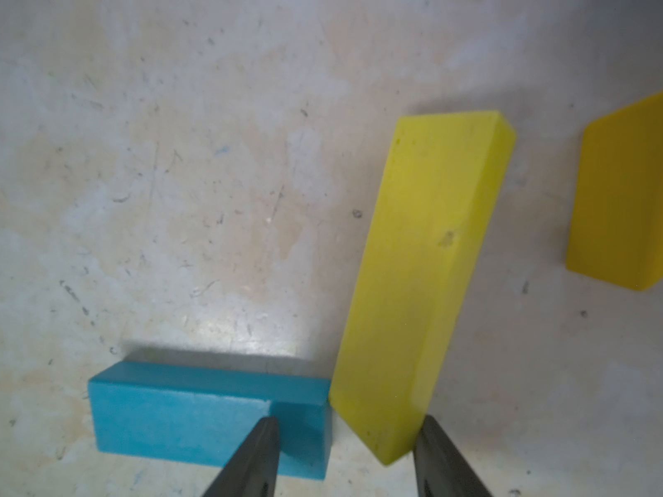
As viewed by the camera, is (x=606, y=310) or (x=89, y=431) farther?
(x=89, y=431)

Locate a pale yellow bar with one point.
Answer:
(422, 279)

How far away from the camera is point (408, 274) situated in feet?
0.222

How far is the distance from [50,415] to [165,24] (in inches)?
6.25

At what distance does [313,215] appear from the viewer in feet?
0.314

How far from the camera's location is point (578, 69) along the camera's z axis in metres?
0.076

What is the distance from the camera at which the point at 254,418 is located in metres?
0.095

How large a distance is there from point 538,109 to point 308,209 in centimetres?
7.5

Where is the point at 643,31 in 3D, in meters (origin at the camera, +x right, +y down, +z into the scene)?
(0.084, -0.054, 0.073)

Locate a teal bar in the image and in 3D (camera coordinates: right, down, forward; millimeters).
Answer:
[197,413], at (-47, 54, 99)

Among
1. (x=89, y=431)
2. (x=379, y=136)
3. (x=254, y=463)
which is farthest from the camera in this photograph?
(x=89, y=431)

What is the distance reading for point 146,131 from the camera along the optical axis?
10.3 centimetres

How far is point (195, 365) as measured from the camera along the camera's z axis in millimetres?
113

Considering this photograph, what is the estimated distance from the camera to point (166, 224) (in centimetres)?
10.6

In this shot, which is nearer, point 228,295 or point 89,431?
point 228,295

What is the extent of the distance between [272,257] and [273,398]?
0.147ft

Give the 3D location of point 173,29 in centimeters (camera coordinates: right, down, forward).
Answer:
(-5.0, -6.5, 9.7)

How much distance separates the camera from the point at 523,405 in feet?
0.294

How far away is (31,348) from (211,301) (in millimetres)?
89
